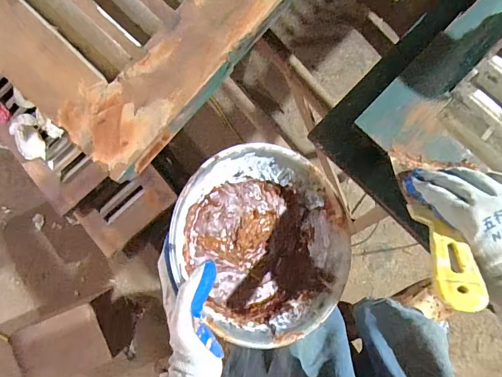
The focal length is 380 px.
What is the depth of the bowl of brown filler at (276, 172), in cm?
44.2
